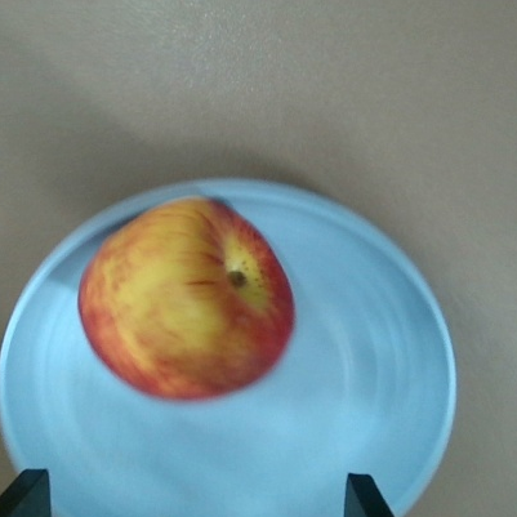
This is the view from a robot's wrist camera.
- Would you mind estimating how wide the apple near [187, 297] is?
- Measured across, the apple near [187, 297] comes to 68 mm.
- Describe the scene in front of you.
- A red and yellow apple sits on a round light blue plate, toward its upper left side. The plate rests on a plain grayish-beige surface. The dark tips of my gripper show at the bottom edge of the view.
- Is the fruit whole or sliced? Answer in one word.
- Whole
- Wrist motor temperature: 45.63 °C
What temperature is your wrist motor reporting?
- My wrist motor is reporting 45.63 °C.
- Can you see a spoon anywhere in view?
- No, there is no spoon in view.
